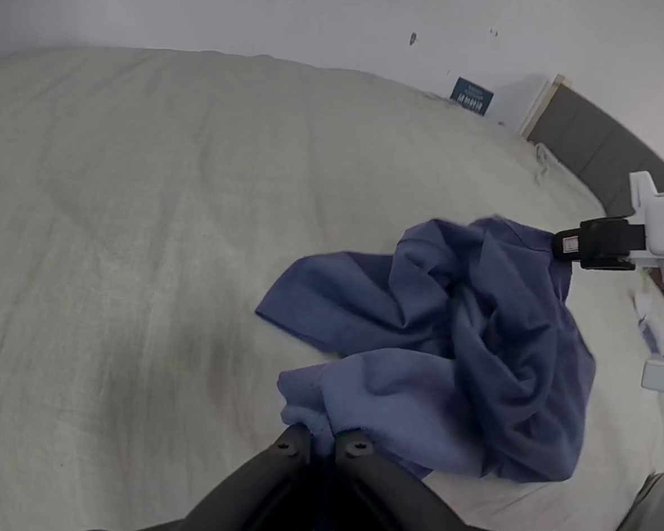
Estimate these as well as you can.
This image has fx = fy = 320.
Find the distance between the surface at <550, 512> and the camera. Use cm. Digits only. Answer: 18.7
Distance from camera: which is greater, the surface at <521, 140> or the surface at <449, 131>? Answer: surface at <521, 140>
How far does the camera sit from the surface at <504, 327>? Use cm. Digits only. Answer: 22.5
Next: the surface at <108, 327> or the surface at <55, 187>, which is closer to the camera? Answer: surface at <108, 327>
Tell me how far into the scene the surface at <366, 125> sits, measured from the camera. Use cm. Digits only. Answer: 55.3
